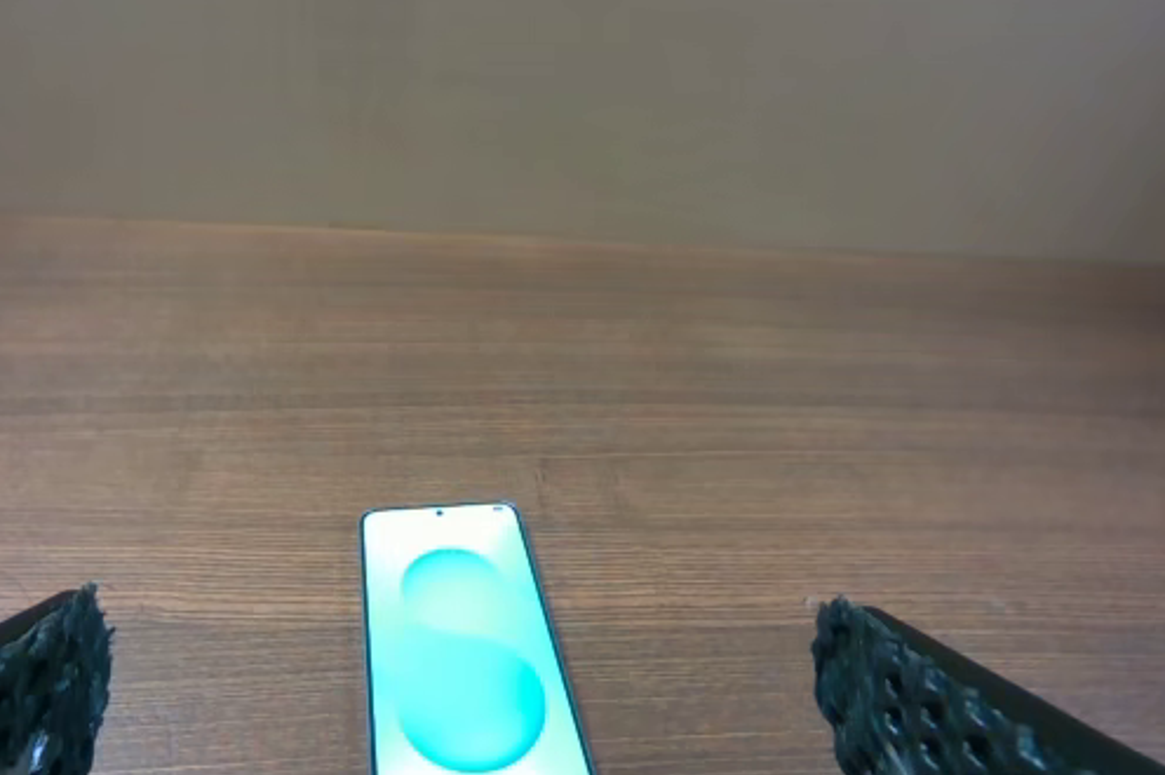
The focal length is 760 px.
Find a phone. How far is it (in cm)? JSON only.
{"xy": [475, 726], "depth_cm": 25.0}
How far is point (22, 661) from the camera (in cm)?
7.7
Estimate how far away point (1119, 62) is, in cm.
57.7
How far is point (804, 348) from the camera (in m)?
0.502
